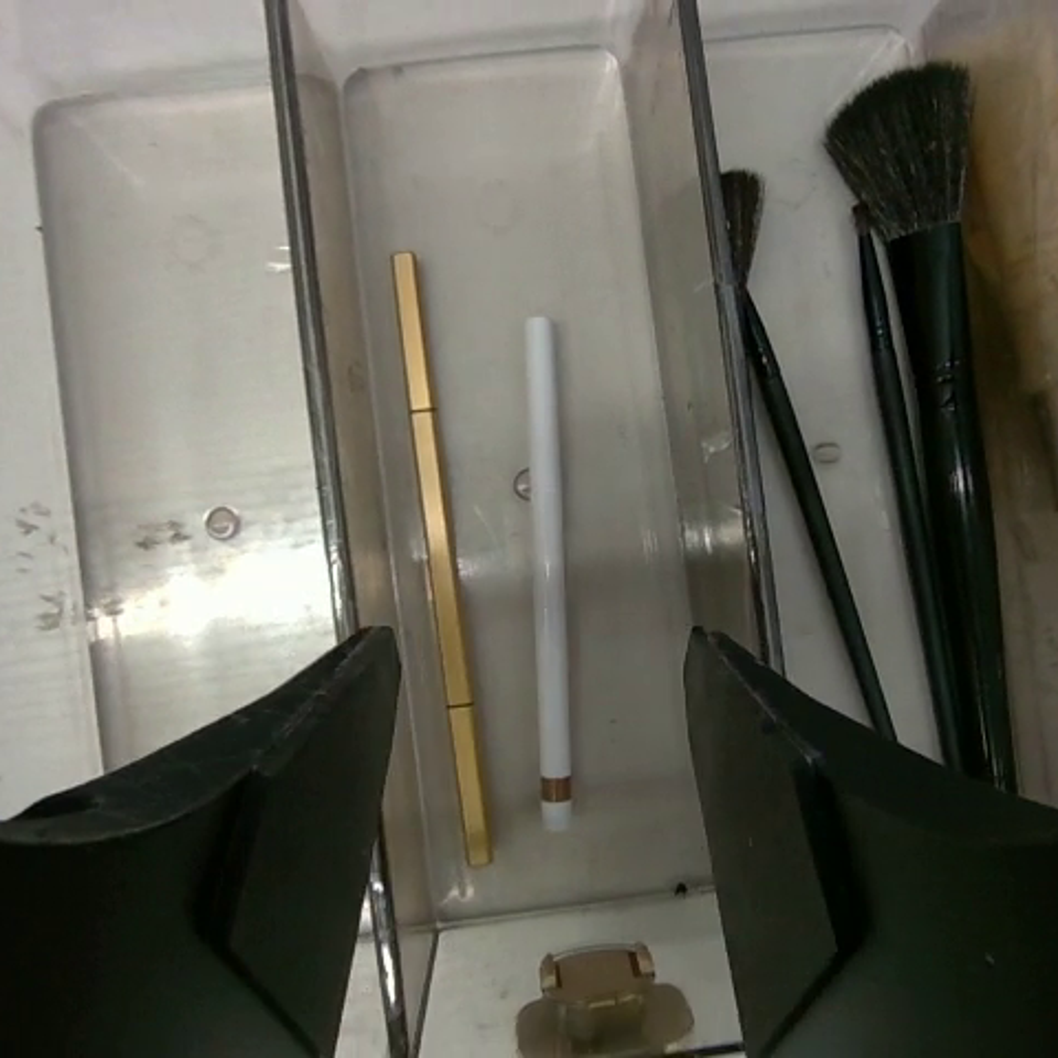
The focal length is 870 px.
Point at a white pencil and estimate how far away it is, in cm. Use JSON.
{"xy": [547, 468], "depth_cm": 22.5}
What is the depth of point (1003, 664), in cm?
22.2
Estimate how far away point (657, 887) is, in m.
0.225
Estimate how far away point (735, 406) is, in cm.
17.2
